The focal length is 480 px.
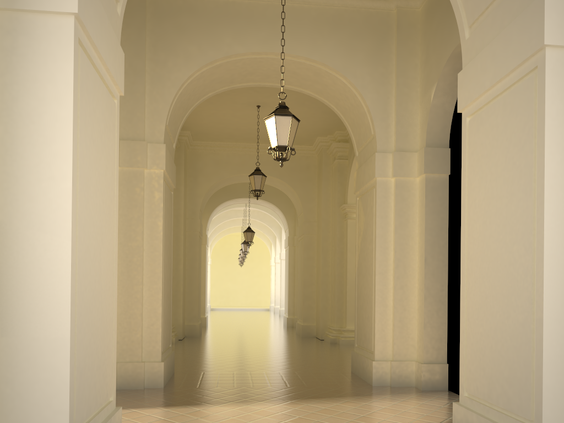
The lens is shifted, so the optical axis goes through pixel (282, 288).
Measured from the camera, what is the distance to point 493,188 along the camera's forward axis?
4574mm

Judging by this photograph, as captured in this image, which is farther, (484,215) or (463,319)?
(463,319)

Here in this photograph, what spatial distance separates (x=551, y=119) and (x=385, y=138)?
4673 mm

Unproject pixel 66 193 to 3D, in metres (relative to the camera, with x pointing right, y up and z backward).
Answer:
(-1.54, 0.68, -3.45)

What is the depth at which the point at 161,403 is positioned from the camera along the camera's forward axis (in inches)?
267

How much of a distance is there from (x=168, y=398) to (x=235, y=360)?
13.0 ft

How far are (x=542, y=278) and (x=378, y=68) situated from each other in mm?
5830

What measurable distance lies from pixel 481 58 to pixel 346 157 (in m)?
10.5

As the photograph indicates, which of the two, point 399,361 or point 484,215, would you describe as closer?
point 484,215

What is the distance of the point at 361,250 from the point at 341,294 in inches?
233

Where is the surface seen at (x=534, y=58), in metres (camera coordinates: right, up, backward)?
(2.08, 1.89, -3.97)

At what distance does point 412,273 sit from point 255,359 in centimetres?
455

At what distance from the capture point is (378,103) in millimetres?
8309

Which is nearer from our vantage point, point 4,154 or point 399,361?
point 4,154

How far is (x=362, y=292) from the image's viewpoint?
9.12m

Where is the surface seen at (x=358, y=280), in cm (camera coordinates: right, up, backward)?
(150, 16, -940)

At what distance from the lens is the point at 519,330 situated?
4.14m

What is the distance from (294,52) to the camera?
8.16m

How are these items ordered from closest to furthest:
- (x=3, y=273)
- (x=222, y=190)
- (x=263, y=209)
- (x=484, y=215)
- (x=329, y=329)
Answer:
(x=3, y=273) → (x=484, y=215) → (x=329, y=329) → (x=222, y=190) → (x=263, y=209)

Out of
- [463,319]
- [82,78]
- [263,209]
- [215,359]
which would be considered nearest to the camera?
[82,78]

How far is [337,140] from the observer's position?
600 inches

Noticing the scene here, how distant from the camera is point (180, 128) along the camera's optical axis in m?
9.25

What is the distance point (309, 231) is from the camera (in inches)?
659
